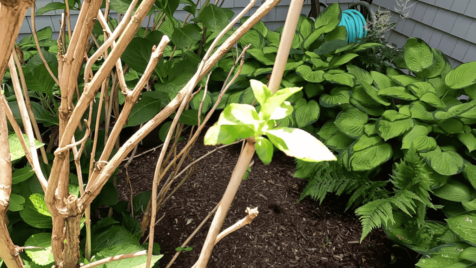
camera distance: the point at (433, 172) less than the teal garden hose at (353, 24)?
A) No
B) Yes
B) Yes
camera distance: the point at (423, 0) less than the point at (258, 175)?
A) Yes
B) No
B) No
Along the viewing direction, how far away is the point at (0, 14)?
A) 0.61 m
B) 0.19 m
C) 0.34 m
C) 0.34 m
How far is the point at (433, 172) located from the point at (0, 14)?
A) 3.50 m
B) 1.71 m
B) 1.71 m
